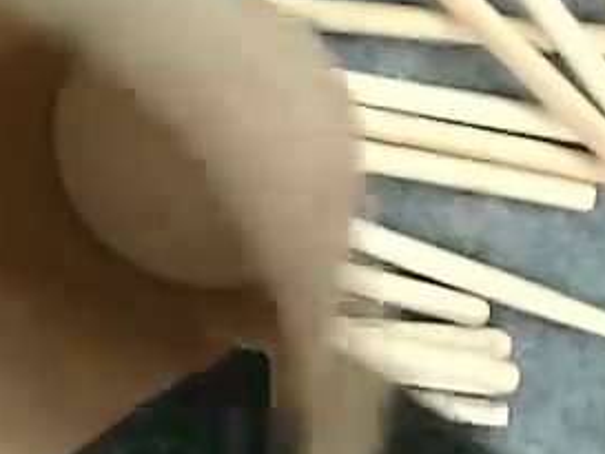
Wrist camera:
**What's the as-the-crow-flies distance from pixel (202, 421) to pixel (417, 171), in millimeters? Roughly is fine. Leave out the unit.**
103

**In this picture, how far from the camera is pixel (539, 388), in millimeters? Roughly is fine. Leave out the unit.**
207

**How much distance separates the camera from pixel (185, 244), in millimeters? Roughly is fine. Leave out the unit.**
198

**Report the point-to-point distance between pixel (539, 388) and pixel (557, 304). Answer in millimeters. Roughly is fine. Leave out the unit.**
18

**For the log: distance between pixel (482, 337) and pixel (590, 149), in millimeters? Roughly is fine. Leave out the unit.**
44

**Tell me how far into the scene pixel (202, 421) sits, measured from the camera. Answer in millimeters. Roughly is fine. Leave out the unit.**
114

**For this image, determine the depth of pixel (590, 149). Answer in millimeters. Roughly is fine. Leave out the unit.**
202

